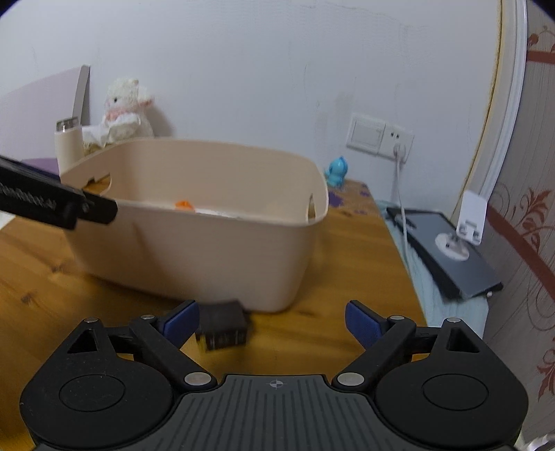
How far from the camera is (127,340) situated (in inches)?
3.05

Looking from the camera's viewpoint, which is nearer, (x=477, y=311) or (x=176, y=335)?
(x=176, y=335)

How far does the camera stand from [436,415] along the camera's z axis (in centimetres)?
3.9

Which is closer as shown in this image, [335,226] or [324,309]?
[324,309]

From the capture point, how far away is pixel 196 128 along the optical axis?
617mm

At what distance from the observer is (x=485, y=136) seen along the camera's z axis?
0.511 meters

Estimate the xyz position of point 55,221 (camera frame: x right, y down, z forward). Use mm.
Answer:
(-106, -11, 90)

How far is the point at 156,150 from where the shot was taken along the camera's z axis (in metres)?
0.349

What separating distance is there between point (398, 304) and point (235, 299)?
209 millimetres

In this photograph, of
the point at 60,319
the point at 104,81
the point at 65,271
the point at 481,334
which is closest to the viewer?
the point at 60,319

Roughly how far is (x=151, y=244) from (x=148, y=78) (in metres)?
0.607

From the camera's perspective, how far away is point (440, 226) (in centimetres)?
59.0

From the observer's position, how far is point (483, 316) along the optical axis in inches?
16.94

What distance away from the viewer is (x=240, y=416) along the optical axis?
4.5 cm

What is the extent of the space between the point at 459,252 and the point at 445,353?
0.580 m

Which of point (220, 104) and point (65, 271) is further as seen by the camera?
point (220, 104)

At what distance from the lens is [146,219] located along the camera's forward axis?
0.183 metres

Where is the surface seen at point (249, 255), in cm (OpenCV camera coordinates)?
(-2.1, 0.9, 20.2)

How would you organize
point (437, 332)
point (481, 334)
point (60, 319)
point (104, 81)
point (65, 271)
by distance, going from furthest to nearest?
point (104, 81) → point (481, 334) → point (65, 271) → point (60, 319) → point (437, 332)

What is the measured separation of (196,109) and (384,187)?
1.800 ft

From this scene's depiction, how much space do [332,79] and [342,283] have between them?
48.8cm

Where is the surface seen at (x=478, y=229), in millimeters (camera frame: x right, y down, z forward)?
(434, -32, 430)

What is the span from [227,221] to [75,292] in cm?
22.1
